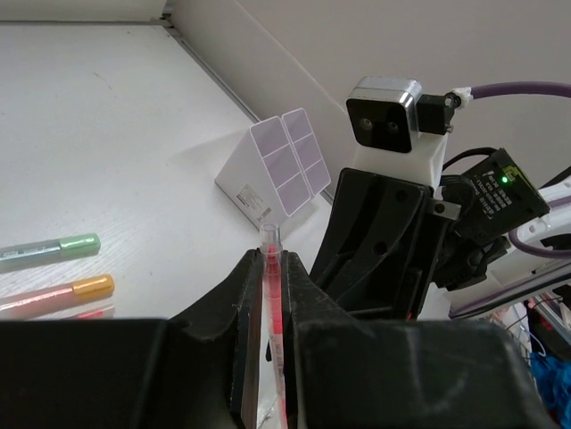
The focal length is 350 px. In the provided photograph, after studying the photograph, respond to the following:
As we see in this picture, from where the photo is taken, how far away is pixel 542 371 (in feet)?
3.19

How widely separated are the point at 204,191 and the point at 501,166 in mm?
462

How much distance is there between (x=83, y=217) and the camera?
0.45 meters

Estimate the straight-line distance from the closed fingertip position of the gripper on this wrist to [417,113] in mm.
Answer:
129

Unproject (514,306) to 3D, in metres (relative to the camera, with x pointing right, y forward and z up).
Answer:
(0.676, 1.033, -0.258)

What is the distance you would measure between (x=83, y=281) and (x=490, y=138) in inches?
28.51

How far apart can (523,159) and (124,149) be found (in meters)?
0.72

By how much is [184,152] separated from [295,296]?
22.73 inches

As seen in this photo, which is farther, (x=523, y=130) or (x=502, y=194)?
(x=523, y=130)

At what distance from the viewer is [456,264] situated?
1.005ft

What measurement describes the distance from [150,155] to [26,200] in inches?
7.68

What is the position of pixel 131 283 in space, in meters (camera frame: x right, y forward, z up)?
(-0.199, 0.441, -0.081)

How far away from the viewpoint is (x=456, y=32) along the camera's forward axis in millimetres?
619

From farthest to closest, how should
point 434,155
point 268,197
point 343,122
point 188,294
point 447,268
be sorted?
point 343,122 → point 268,197 → point 188,294 → point 447,268 → point 434,155

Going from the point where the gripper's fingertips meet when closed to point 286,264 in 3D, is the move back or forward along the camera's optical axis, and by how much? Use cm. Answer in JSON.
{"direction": "back", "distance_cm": 2.8}

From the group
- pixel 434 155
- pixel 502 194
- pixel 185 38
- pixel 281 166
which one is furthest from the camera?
pixel 185 38

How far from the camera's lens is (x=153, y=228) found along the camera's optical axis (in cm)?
50.2

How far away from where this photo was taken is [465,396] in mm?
30

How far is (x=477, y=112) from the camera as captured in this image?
0.67 m

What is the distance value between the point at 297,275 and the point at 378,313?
0.382 ft

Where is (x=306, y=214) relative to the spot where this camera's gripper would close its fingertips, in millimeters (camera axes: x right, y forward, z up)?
(44, 587, 26)

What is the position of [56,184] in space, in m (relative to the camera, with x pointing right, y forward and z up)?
(-0.302, 0.451, 0.046)

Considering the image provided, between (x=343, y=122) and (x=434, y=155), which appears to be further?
(x=343, y=122)

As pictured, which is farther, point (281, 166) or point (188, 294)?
point (281, 166)

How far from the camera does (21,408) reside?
0.096 ft

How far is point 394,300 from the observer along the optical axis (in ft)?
0.69

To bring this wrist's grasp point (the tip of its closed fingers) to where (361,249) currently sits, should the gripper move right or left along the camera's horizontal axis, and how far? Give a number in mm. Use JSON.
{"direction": "right", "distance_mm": 48}
